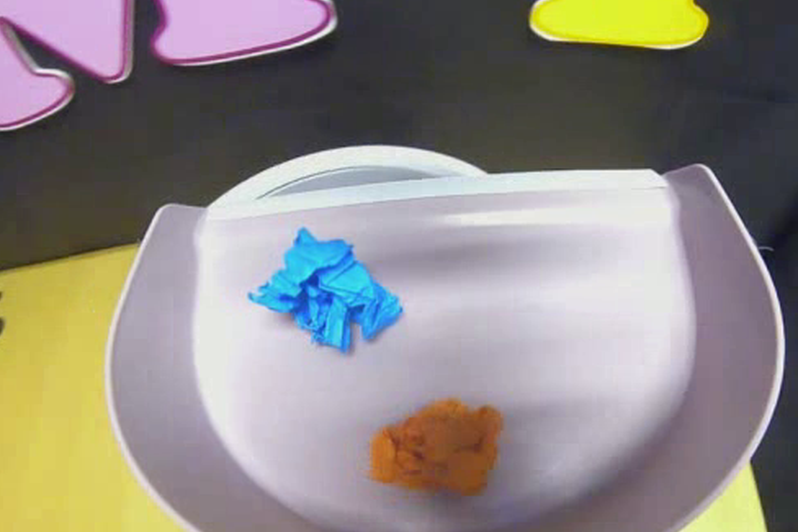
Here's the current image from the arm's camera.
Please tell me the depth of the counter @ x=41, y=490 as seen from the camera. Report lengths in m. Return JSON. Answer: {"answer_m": 0.444}
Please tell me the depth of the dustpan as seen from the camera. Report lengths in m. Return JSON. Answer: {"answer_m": 0.163}
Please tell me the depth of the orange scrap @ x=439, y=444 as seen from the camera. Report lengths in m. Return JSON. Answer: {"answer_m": 0.150}
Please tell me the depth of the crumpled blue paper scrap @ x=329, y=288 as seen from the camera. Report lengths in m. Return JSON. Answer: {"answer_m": 0.165}
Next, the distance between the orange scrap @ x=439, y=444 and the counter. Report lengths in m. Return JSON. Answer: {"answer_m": 0.558}
